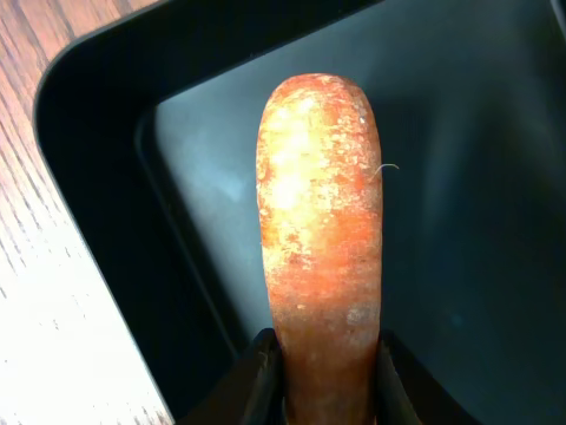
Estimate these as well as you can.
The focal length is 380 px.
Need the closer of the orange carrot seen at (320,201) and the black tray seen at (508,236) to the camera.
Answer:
the orange carrot
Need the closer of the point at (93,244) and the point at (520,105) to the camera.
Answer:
the point at (93,244)
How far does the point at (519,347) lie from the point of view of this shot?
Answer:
142mm
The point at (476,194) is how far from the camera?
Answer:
139mm
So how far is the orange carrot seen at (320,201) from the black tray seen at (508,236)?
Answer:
103mm
